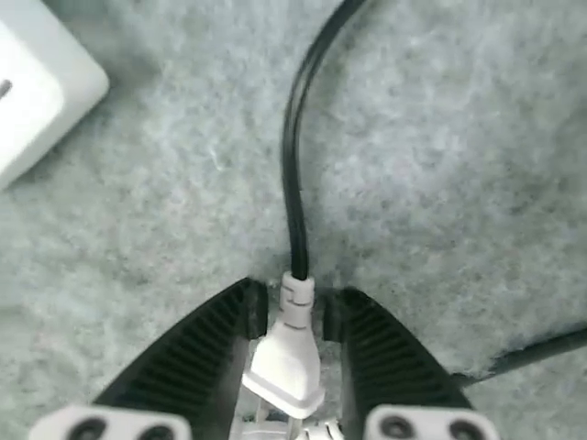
Find a white outlet block and give the pixel. Answer: (37, 87)
Is the point at (294, 420) more remote from the camera than the white two-prong plug? Reply YES or NO. Answer: YES
